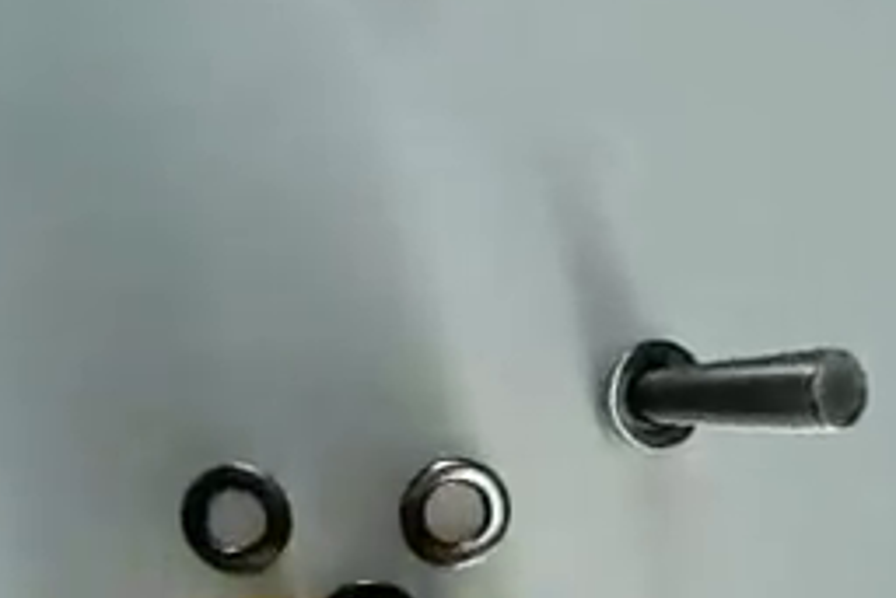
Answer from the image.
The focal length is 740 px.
[request] check: width of the small washer at (x=229, y=477) < 1.5 inches?
[A] Yes [B] No
[reply] A
[request] What distance is the small washer at (x=229, y=477) from the camera at?
[A] 7.5 inches [B] 4.9 inches
[reply] B
